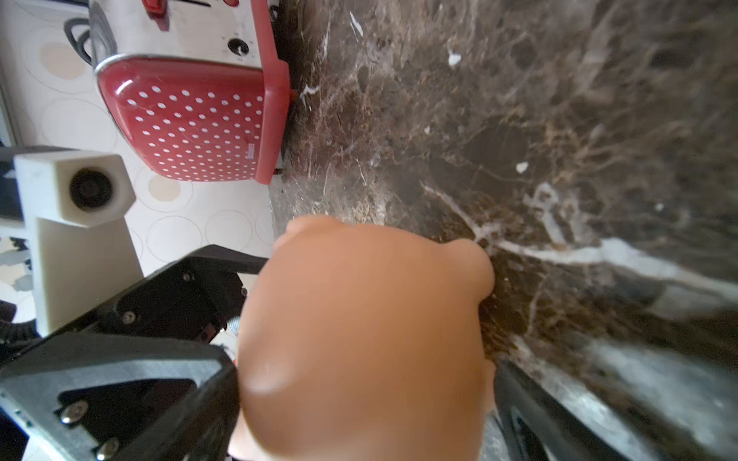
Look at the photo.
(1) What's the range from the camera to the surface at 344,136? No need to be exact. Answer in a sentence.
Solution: Relative to the camera, the surface at 344,136 sits at a depth of 9 inches.
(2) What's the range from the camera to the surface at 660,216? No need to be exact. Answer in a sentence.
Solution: Relative to the camera, the surface at 660,216 sits at a depth of 3 inches.
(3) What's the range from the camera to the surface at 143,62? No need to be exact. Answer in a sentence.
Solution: Relative to the camera, the surface at 143,62 sits at a depth of 9 inches.
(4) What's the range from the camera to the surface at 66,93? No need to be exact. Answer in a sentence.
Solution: Relative to the camera, the surface at 66,93 sits at a depth of 19 inches.
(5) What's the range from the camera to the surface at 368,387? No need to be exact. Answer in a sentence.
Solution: Relative to the camera, the surface at 368,387 sits at a depth of 3 inches.
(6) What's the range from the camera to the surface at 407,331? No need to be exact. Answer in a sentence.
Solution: Relative to the camera, the surface at 407,331 sits at a depth of 3 inches.
